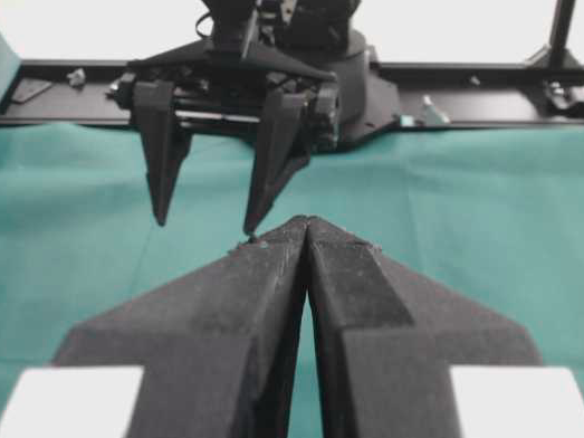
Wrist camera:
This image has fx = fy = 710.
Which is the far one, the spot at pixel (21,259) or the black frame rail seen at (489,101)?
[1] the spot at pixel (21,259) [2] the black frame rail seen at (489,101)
2
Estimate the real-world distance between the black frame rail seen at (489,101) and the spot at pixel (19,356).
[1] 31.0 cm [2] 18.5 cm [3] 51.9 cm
3
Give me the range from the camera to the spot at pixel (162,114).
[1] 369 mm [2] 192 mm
1
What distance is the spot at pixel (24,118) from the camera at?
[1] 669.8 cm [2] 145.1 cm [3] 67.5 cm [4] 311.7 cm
3
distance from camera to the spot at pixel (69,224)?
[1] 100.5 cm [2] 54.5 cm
2
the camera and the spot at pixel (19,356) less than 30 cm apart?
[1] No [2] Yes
1
